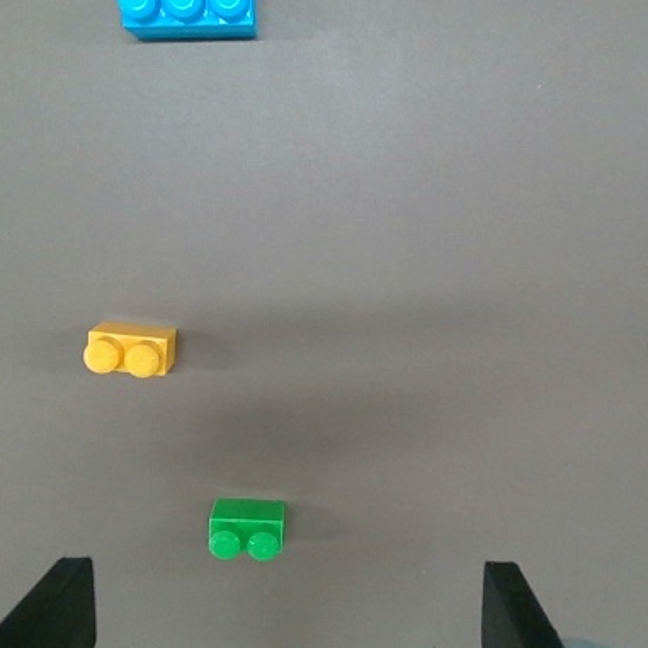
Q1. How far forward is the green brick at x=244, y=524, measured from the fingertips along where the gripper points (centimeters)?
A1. Estimated 38.6 cm.

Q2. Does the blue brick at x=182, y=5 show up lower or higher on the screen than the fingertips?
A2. In the picture, the blue brick at x=182, y=5 appears higher than the fingertips.

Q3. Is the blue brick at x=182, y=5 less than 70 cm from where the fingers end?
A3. yes

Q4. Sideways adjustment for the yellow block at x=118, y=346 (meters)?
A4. Approximately 0.160 m left.

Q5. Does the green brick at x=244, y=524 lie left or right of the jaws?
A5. Should be left.

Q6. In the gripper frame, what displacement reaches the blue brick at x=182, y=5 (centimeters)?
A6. The TCP reaches the blue brick at x=182, y=5 after a tool-frame translation of 9.6 cm left, 26.0 cm up and 31.8 cm forward.

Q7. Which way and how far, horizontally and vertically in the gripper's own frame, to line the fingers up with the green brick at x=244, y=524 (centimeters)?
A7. The gripper should go 6.7 cm left and 14.0 cm down.

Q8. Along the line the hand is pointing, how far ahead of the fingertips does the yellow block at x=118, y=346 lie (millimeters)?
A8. Close to 357 mm.

